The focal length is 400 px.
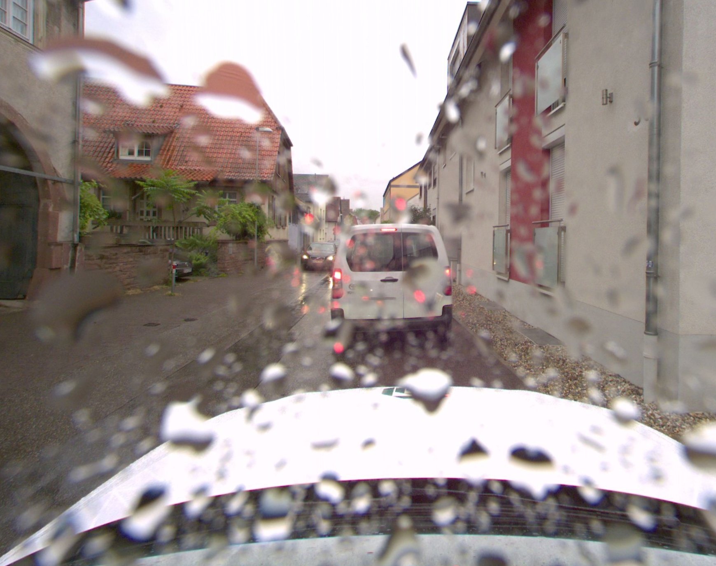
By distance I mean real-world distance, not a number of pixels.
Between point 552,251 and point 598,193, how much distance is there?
144cm

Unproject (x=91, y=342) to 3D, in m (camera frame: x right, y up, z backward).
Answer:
(-3.69, -0.79, -6.33)

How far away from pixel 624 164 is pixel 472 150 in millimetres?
8619

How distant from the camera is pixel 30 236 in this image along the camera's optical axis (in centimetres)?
918

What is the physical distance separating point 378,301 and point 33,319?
6.31m

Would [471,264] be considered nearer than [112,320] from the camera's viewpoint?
No

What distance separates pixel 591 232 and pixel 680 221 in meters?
1.50

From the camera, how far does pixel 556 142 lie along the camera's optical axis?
598cm

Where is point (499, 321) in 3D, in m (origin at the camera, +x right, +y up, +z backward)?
(2.76, -0.73, -7.55)

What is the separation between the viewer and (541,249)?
6.30 meters

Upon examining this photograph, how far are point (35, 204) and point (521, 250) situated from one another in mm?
10030

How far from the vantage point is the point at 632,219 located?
12.8 feet

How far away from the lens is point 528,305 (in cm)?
717

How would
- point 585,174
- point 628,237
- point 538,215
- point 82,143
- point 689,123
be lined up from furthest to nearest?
point 82,143 → point 538,215 → point 585,174 → point 628,237 → point 689,123

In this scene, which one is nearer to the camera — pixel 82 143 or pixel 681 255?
pixel 681 255

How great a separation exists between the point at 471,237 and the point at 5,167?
11.0 metres

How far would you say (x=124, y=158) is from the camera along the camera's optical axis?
19.8m

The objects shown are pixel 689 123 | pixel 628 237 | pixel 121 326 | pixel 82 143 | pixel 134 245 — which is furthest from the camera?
pixel 134 245

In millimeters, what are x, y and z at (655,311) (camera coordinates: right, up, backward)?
(2942, -289, -3649)

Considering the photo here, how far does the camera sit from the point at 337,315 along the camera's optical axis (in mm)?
5640

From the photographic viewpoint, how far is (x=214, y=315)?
8494 mm

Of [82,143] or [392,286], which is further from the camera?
[82,143]

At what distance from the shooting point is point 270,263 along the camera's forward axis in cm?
2183
